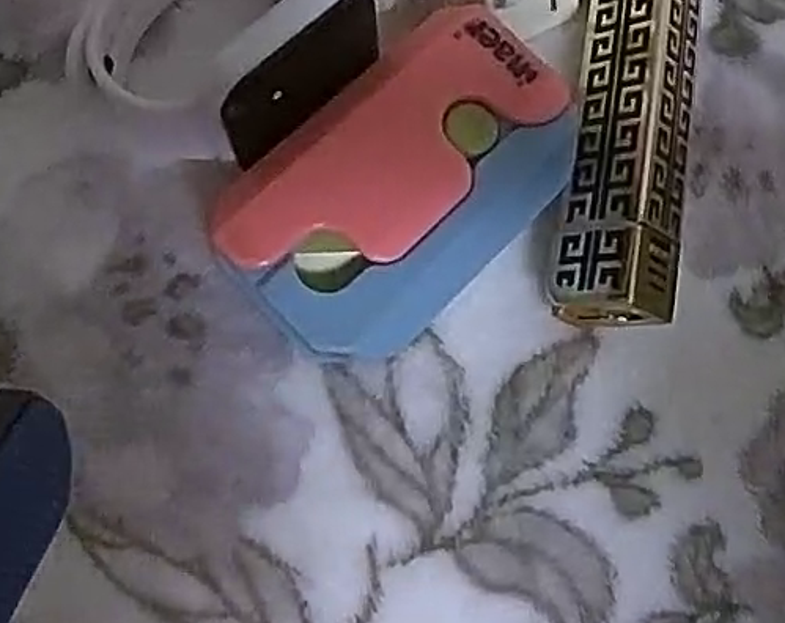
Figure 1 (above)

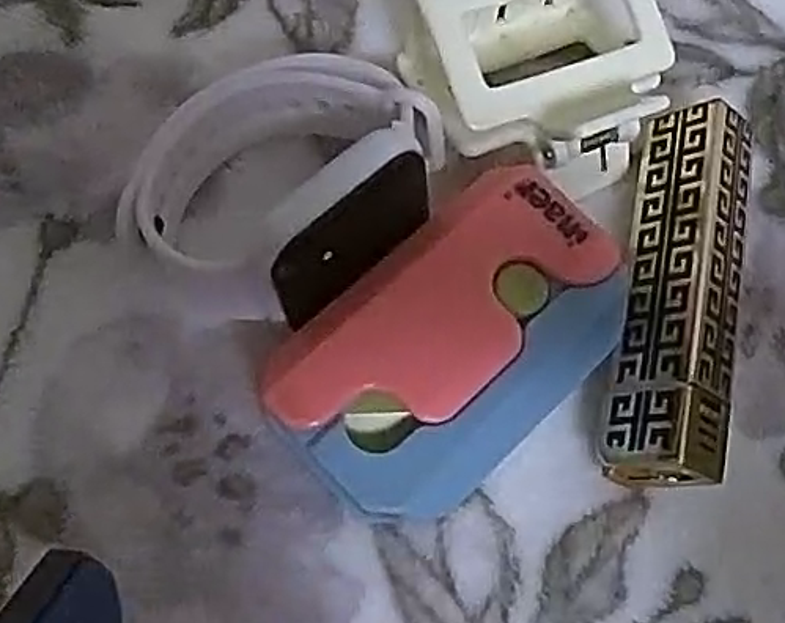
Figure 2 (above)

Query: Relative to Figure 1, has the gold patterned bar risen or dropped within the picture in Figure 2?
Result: dropped
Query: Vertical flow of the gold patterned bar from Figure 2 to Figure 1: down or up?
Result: up
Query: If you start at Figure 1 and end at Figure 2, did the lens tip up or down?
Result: up
